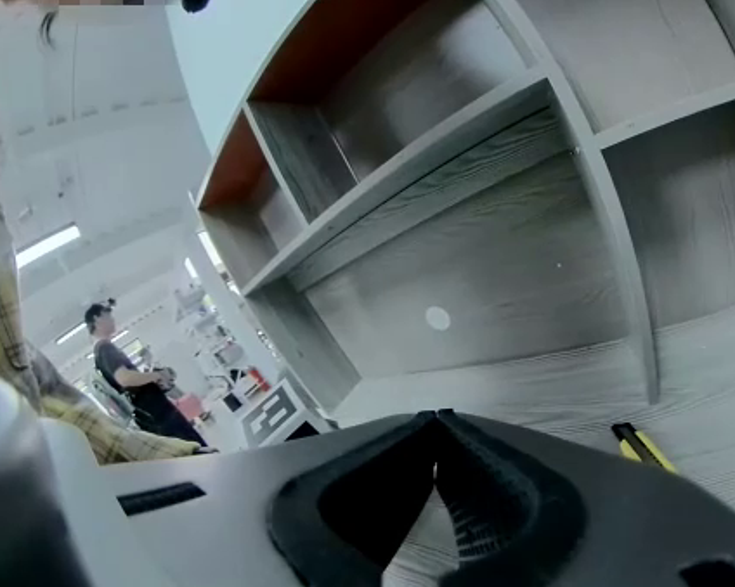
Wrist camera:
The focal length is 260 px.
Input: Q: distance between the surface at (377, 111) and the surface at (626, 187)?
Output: About 35.9cm
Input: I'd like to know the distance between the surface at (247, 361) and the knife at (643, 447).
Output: About 449.9cm
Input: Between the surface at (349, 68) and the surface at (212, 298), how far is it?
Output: About 414.4cm
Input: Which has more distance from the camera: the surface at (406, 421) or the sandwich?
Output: No sandwich in view, so I can't say.
